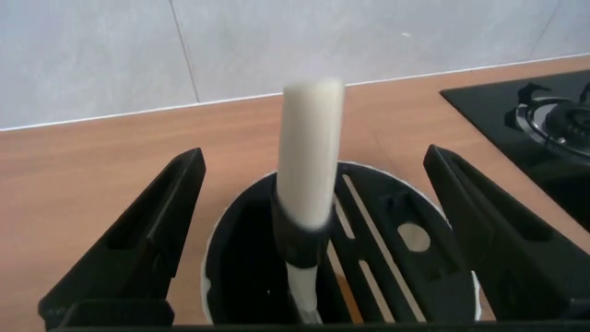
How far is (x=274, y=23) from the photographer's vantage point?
1.722 ft

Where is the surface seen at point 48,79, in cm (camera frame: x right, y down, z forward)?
(-41.5, -15.3, 50.3)

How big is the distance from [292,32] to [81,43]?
34.7 cm

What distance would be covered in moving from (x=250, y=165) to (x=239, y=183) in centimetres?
4.2

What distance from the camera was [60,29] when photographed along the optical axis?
0.458 metres

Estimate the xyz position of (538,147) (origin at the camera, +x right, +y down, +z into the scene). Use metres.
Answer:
(0.433, -0.041, 0.528)

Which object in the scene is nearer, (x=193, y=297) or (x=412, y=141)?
(x=193, y=297)

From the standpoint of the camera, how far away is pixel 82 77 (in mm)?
516

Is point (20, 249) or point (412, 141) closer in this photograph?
point (20, 249)

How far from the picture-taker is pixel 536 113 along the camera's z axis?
575 mm

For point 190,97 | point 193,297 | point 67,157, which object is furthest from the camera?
point 190,97

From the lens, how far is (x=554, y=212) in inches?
17.00

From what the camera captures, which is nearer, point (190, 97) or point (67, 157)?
point (67, 157)

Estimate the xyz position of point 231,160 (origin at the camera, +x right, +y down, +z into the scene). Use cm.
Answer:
(-9.9, -1.5, 48.0)

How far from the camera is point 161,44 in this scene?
508 mm

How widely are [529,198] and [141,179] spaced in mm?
581

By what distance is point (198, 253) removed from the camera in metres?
0.359

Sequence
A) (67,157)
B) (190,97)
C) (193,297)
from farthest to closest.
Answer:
1. (190,97)
2. (67,157)
3. (193,297)

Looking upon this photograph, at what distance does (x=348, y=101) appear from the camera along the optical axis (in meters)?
0.611

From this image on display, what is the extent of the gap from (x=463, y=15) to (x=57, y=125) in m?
0.799

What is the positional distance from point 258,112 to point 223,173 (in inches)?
6.87

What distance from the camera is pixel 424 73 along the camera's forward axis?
0.679 m

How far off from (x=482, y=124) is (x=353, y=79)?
0.265 m
